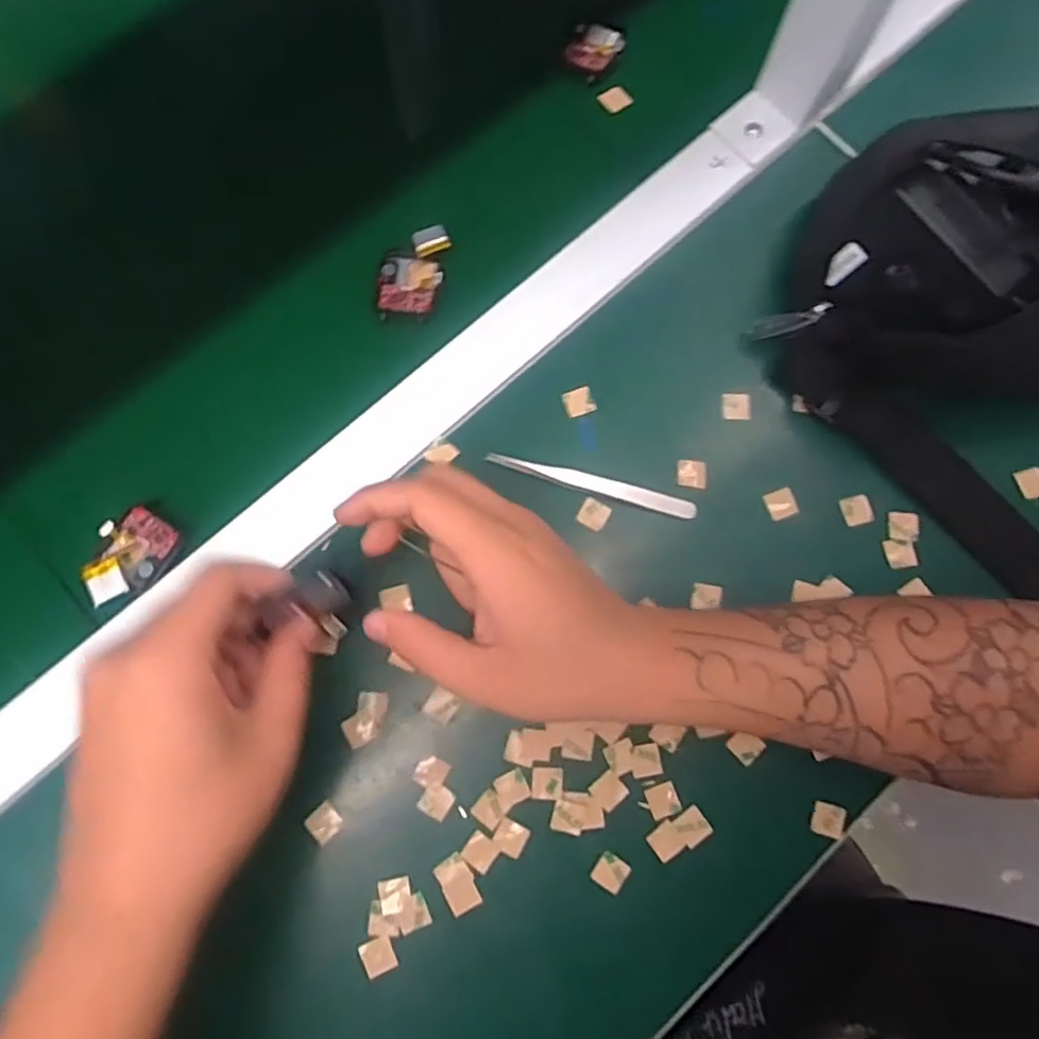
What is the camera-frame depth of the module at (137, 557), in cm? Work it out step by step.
Edge pixels: (81, 577), (178, 530)
Real size parallel to the image plane ≈ 5.8 cm
Size in pixels = sqrt((178 - 81)^2 + (577 - 530)^2) = 108 px
Focal length ≈ 680 px
Distance from the camera = focal length * real size / size in pixels = 680 * 5.8 / 108 = 36.5 cm
